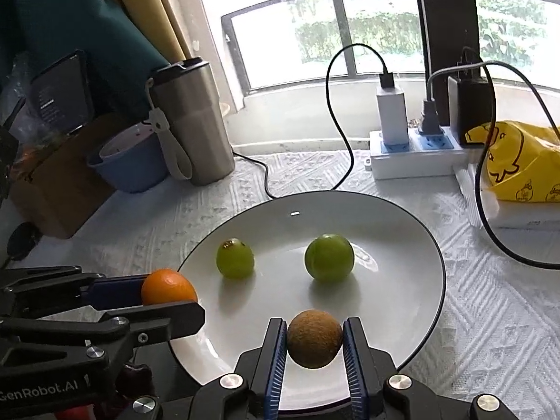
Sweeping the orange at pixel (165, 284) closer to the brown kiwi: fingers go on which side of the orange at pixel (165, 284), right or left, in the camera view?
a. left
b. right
a.
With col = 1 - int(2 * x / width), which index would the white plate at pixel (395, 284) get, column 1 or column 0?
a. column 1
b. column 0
b.
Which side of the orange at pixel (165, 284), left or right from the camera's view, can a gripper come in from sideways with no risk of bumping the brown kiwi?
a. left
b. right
a.
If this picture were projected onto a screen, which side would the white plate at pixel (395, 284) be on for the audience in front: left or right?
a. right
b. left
a.
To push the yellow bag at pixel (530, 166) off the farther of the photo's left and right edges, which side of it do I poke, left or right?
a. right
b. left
a.
